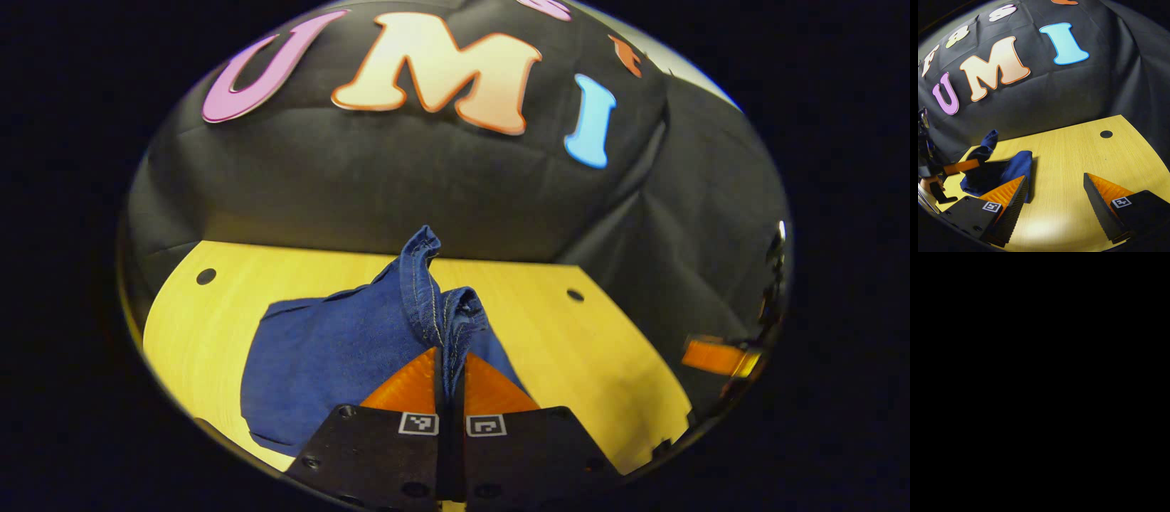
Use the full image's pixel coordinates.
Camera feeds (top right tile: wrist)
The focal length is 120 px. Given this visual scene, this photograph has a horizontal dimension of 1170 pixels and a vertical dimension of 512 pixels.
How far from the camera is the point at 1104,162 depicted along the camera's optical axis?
1.096 feet

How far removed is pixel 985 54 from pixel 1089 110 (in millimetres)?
698

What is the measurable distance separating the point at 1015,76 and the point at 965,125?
21.11 inches

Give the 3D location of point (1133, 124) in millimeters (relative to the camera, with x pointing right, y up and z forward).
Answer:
(593, 19, 576)

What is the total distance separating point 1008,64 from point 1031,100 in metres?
0.257

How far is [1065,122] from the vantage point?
0.627 metres

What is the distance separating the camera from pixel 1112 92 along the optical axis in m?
0.511

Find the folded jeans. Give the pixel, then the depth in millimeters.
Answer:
(1012, 168), 408 millimeters

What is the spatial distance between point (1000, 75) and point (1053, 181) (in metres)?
0.597

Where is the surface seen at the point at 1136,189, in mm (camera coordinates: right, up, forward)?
(254, -204, 187)

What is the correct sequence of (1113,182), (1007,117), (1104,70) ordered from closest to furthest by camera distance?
(1113,182), (1104,70), (1007,117)

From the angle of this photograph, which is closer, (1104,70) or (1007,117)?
(1104,70)

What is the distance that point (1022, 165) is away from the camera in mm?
413

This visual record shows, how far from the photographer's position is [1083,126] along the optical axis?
59.2 centimetres

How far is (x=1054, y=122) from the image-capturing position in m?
0.631

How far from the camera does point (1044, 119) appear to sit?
0.626 metres

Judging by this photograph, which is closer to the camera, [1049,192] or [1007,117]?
[1049,192]

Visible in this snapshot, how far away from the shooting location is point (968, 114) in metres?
0.635
